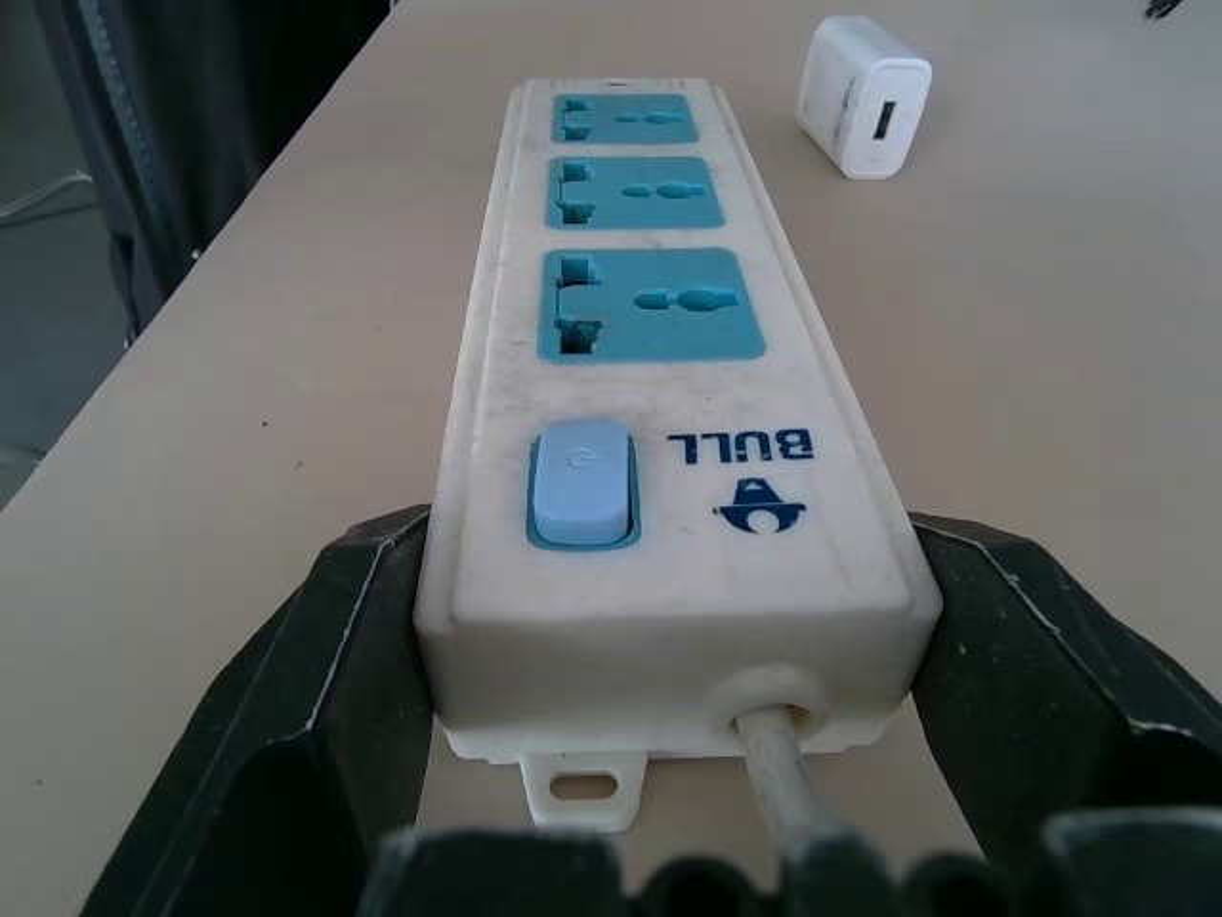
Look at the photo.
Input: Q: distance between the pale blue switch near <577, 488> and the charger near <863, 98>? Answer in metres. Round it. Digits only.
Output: 0.20
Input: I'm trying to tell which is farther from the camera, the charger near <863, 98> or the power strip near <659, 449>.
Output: charger
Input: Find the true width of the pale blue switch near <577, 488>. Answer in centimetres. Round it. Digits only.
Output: 1
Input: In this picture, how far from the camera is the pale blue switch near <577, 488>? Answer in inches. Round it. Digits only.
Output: 3
